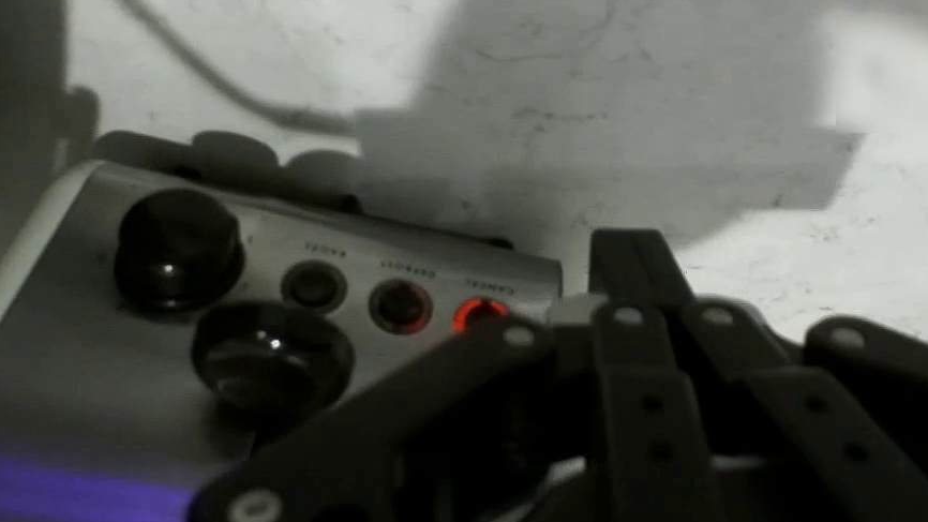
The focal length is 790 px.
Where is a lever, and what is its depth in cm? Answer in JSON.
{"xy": [272, 362], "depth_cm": 15.5}
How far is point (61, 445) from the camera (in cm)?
16.3
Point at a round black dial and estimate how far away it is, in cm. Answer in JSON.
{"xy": [177, 243], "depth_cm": 18.2}
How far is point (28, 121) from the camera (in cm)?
23.6
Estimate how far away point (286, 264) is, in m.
0.200
